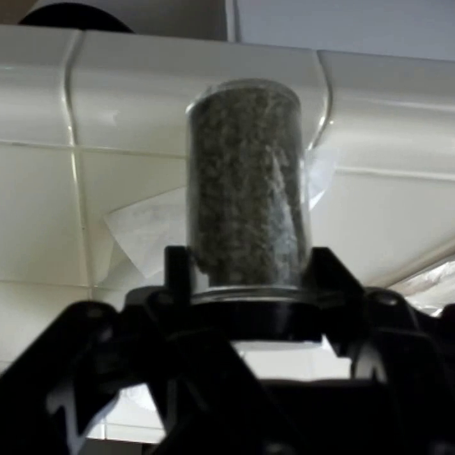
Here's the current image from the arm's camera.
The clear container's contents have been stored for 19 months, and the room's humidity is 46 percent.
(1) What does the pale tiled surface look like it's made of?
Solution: Glazed ceramic tile, it seems.
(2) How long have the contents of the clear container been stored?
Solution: They have been stored for 19 months.
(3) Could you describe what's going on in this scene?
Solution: A black gripper is positioned around a clear cylindrical container filled with dark, grainy bits. Behind it is a white tiled surface with a pale, thin sheet lying on it. Something shiny and crinkled is partly visible at the right edge.
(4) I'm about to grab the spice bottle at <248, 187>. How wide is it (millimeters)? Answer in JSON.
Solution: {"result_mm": 37}
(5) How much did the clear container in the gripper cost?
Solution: Can't tell from the photo.
